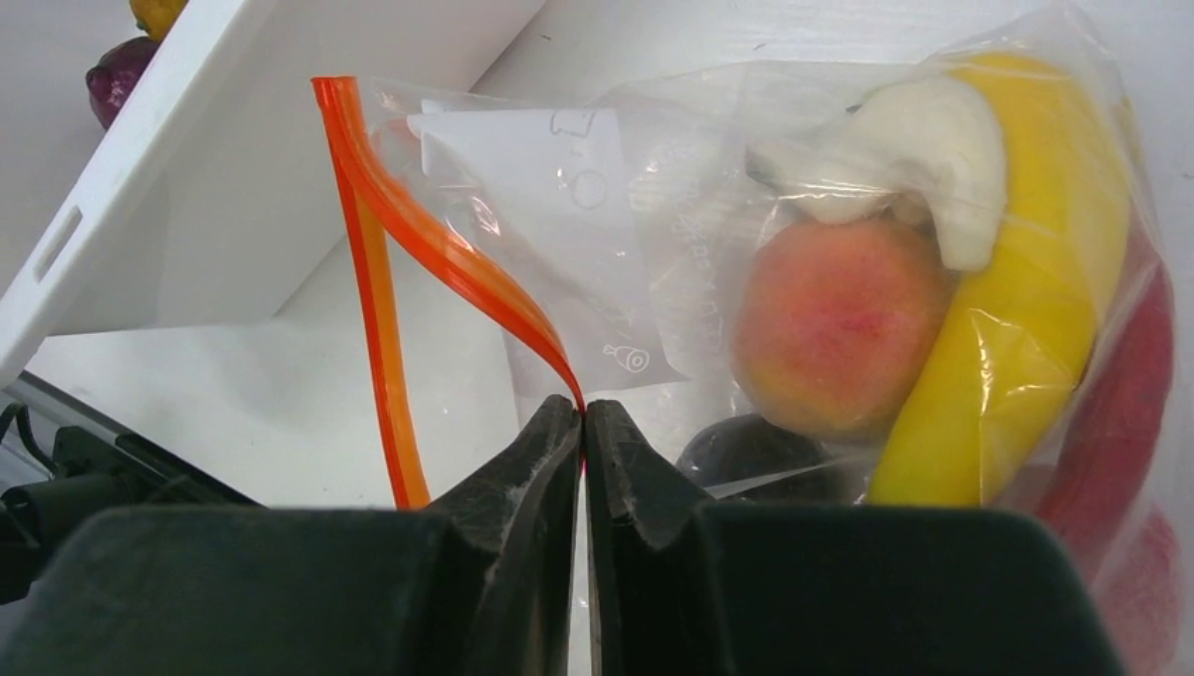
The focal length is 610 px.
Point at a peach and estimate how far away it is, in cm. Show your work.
Pixel: (848, 282)
Opposite edges: (800, 432), (871, 218)
Apparent span = √((871 - 800)² + (432 - 218)²) = 225 px
True span ≈ 7.1 cm
Depth = focal length · true span / apparent span = 610 · 7.1 / 225 = 19.2 cm
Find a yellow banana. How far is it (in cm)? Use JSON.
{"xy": [1006, 365], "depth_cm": 15.8}
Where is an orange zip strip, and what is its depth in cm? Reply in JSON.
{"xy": [420, 235], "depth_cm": 14.0}
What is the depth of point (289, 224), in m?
0.311
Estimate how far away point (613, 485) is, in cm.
9.1
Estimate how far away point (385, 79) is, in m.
0.266
